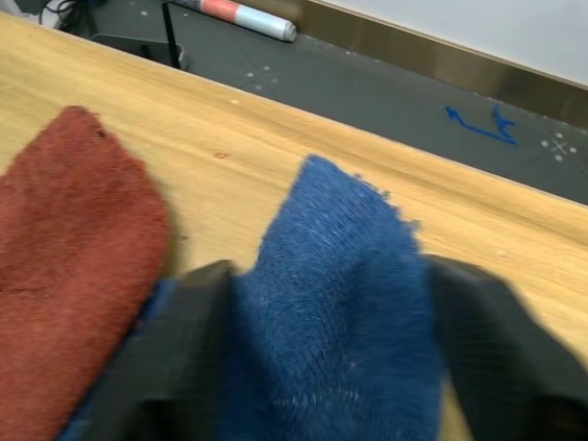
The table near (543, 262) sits 0.134 meters from the camera.
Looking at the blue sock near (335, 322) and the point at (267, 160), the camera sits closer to the blue sock near (335, 322).
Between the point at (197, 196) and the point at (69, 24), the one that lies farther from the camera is the point at (69, 24).
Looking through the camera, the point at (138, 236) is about 0.118 meters away.
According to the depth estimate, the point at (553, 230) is 0.140 meters from the camera.
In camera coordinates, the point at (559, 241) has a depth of 0.138 meters.
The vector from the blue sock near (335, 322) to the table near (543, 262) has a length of 0.082 meters.
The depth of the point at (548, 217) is 0.142 meters.
